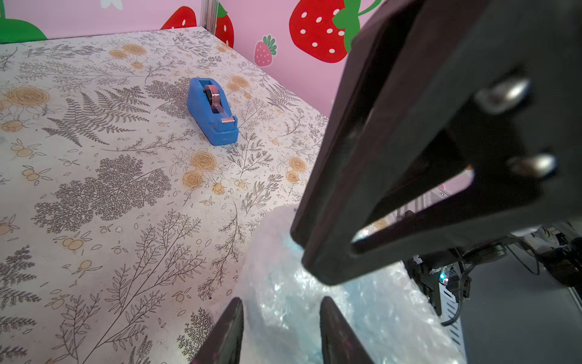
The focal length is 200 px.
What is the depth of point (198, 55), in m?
0.498
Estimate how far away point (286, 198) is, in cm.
34.6
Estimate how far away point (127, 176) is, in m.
0.266
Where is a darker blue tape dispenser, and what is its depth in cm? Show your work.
Position in the image: (209, 108)
Edges: (195, 119), (227, 103)
Size in pixels = √((227 - 195)² + (119 - 103)²) = 36 px
Actual size ≈ 6.3 cm
Depth = focal length · actual size / size in pixels = 200 · 6.3 / 36 = 35.0 cm
